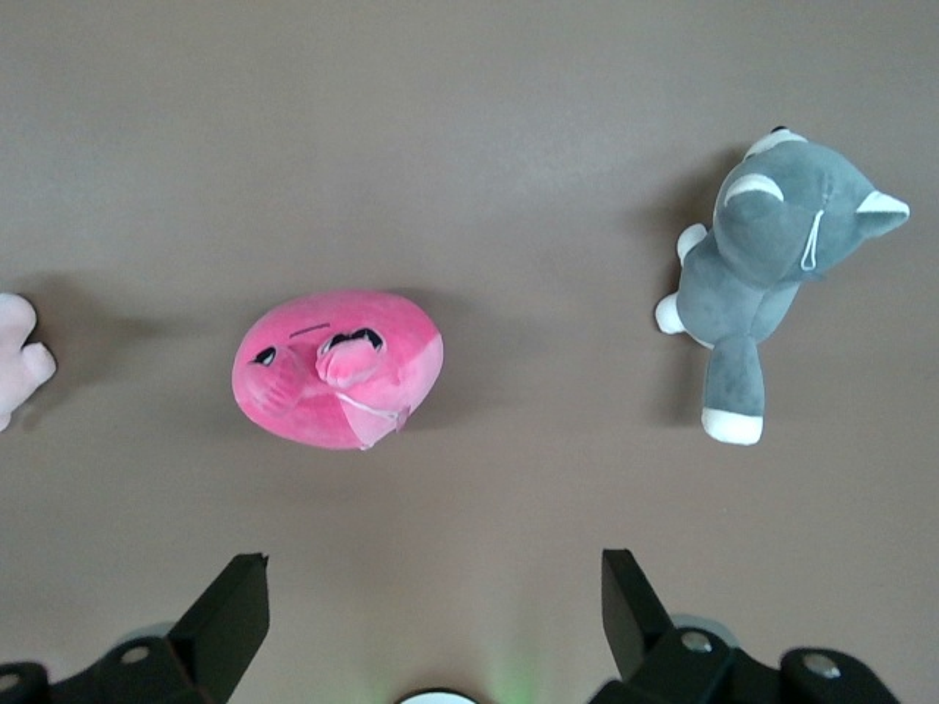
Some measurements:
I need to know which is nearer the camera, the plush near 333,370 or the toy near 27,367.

the plush

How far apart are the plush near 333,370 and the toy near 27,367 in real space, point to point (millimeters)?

382 millimeters

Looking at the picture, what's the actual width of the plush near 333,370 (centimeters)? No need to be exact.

18 centimeters

